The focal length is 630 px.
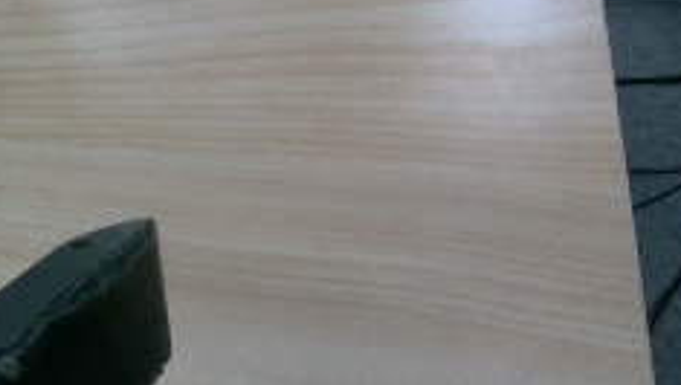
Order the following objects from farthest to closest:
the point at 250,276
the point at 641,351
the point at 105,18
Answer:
the point at 105,18, the point at 250,276, the point at 641,351

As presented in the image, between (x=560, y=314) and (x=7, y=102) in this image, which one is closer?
(x=560, y=314)

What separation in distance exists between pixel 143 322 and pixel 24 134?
0.109 meters

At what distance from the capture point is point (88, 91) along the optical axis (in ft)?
0.597

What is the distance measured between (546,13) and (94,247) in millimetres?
153

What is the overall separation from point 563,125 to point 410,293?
0.207 ft

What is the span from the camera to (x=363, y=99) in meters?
0.169

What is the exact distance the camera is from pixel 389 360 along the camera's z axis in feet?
0.398

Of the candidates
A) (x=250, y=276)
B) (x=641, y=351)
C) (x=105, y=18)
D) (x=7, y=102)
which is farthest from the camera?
(x=105, y=18)

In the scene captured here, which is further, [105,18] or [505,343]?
[105,18]

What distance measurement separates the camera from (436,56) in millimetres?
178

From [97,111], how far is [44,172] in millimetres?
22

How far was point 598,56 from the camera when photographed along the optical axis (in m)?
0.172

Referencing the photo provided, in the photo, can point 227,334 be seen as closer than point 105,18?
Yes

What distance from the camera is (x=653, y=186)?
3.186ft

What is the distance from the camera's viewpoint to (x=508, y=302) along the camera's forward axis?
0.126 metres

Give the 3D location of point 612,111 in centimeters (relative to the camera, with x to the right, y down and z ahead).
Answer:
(7.1, -2.1, 15.8)

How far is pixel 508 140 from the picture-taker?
0.155 metres

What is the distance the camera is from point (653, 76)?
3.714 ft

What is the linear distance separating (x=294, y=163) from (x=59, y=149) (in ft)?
0.198

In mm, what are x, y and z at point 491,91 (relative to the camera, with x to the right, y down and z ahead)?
(41, -27, 167)

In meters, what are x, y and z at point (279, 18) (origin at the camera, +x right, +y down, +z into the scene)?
(-0.018, -0.053, 0.196)

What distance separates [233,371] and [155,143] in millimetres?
69
